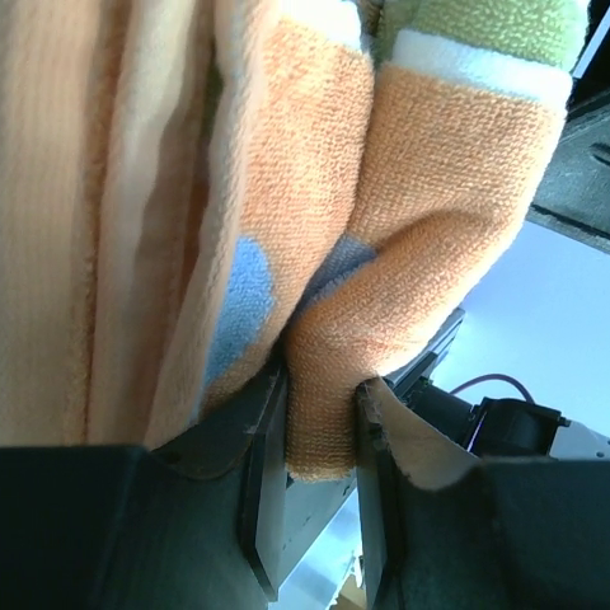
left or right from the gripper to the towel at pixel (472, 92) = right
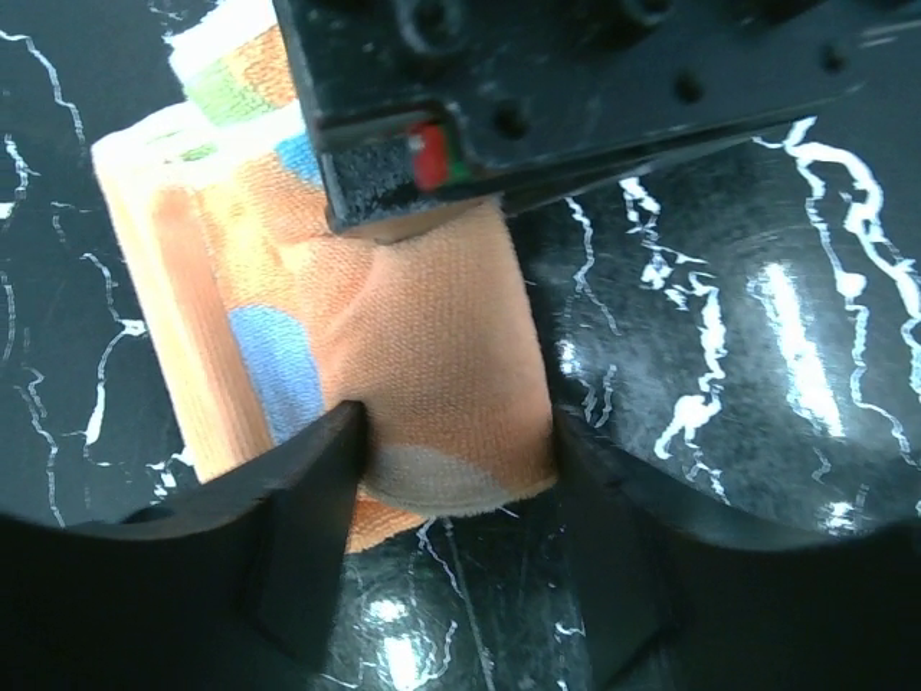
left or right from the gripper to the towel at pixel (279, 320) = left
